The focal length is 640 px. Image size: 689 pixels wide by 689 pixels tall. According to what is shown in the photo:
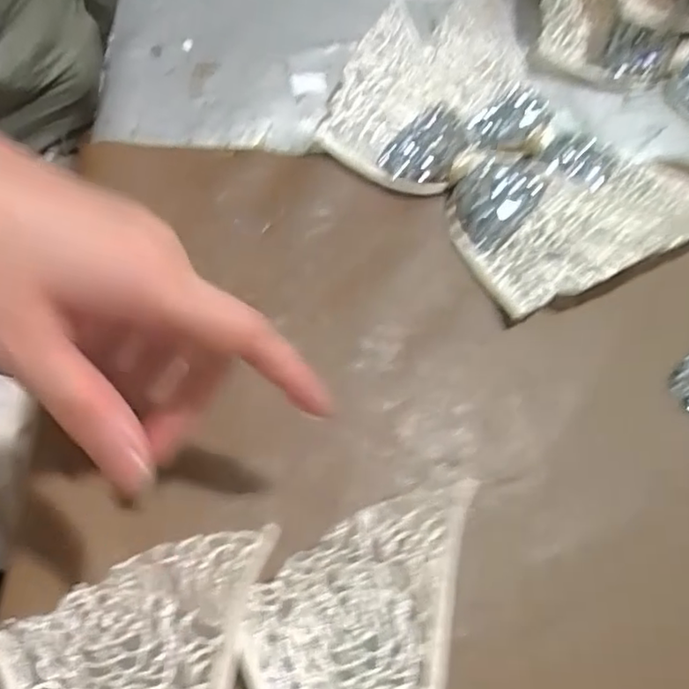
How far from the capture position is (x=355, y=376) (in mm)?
324

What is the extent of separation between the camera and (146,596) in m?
0.250

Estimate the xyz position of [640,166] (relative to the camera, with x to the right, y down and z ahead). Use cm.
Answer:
(17.7, -10.7, 38.9)

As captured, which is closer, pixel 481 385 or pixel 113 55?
pixel 481 385

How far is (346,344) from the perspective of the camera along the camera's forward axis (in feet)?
1.079

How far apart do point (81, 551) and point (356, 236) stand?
0.207m

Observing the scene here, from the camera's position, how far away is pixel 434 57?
403 millimetres

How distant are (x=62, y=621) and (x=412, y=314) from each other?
21.2 centimetres

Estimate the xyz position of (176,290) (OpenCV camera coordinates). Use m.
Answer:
(-0.056, -0.018, 0.210)

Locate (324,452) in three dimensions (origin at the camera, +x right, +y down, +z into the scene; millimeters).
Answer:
(-10, 52, 310)

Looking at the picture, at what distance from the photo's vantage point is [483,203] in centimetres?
35.8

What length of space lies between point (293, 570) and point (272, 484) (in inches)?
1.84

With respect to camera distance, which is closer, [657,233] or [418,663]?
[418,663]

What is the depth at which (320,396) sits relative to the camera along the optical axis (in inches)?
9.43

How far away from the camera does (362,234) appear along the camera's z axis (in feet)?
1.155

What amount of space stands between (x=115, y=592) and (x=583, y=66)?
1.354 feet

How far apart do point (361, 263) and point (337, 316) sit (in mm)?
34

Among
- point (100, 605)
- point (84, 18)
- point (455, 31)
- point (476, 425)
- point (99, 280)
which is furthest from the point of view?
point (84, 18)

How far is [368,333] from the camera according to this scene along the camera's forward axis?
1.087ft

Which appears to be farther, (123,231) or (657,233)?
(657,233)

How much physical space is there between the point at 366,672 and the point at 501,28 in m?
0.375

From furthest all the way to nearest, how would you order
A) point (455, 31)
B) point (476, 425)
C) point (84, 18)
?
point (84, 18), point (455, 31), point (476, 425)

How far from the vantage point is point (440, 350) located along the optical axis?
33.6 centimetres
